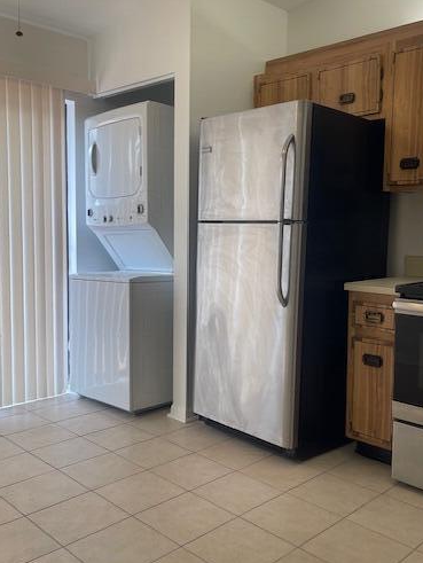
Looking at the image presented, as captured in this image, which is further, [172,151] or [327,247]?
[172,151]

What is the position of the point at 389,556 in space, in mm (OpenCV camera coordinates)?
(626, 968, 1899)

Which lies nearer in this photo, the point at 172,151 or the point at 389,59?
the point at 389,59

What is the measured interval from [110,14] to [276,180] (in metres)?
1.83

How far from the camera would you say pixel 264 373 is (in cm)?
272

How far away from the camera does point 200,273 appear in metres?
3.06

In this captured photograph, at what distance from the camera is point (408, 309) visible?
2.37 metres

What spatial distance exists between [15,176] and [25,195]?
5.4 inches

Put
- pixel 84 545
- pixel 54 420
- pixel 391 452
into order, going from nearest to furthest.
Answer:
pixel 84 545 → pixel 391 452 → pixel 54 420

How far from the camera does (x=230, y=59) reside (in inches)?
131

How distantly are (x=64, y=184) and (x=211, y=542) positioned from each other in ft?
8.57

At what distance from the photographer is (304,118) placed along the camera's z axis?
251 cm

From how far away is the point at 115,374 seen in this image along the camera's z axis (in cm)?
344

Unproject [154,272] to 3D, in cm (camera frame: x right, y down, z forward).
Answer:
(-39, -6, 370)

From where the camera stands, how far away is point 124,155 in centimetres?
346

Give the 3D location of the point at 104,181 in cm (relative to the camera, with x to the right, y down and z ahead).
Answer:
(-71, -67, 363)

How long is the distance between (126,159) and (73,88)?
0.74 metres

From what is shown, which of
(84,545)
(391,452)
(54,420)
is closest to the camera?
(84,545)

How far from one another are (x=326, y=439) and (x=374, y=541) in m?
0.83

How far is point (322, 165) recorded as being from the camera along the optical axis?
260 centimetres

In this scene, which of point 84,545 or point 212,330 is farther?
point 212,330

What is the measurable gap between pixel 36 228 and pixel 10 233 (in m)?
0.18

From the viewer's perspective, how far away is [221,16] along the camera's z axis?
3262 millimetres
